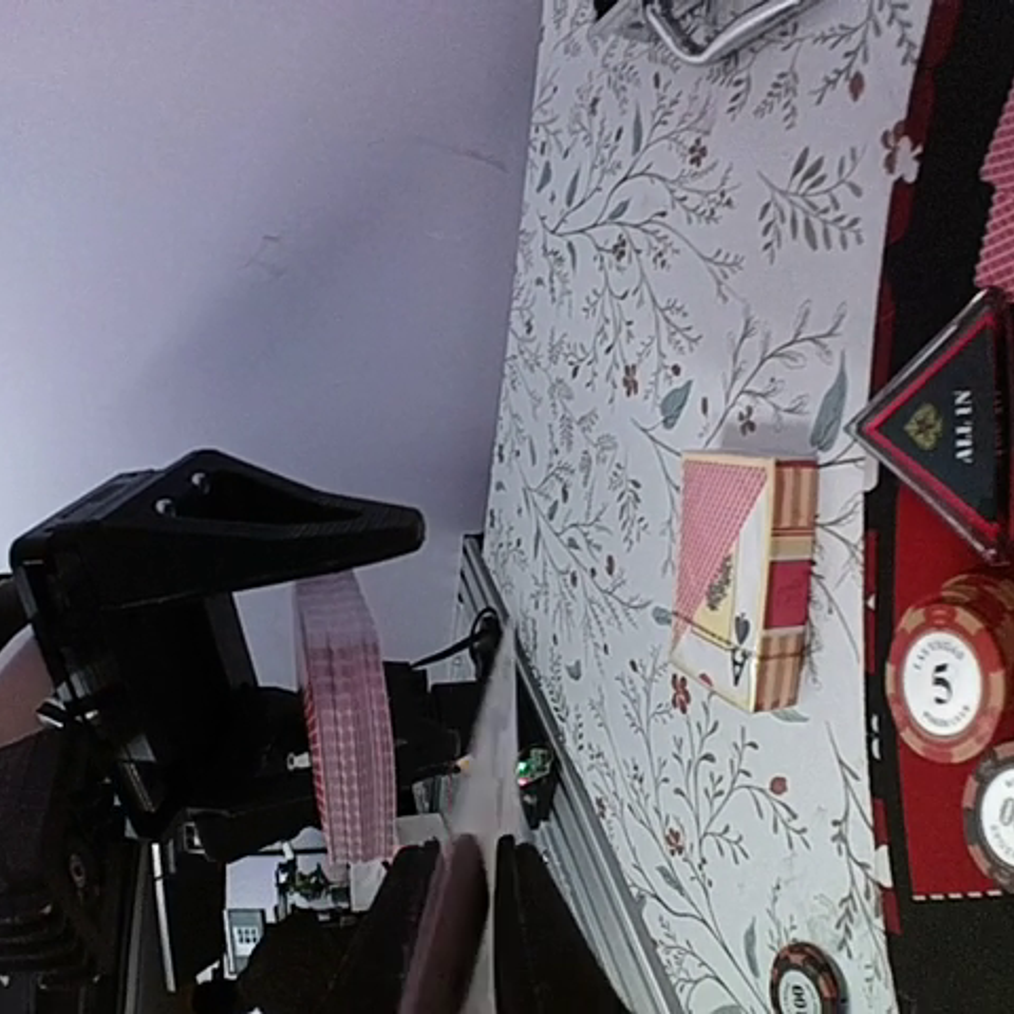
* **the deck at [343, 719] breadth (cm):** 1.7
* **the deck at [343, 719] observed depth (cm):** 14.0
